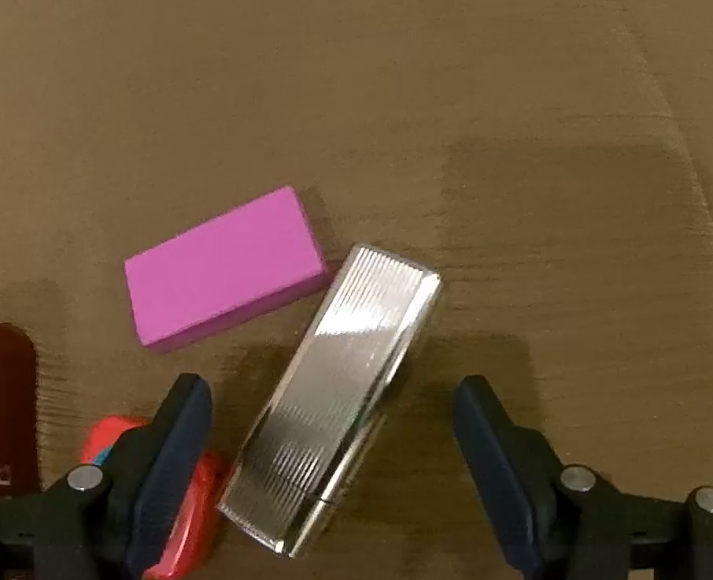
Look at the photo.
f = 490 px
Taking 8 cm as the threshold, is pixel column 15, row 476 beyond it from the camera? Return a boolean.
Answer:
true
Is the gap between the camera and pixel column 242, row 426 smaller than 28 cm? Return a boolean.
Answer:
true
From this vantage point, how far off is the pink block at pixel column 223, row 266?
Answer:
15.3 cm
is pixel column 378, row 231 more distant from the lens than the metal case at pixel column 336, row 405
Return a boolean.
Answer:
true
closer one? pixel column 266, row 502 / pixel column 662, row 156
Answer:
pixel column 266, row 502
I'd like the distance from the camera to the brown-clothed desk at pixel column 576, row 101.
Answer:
16.1 cm
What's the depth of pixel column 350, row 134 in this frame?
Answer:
17.1 cm
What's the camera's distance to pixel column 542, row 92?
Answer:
16.4 cm
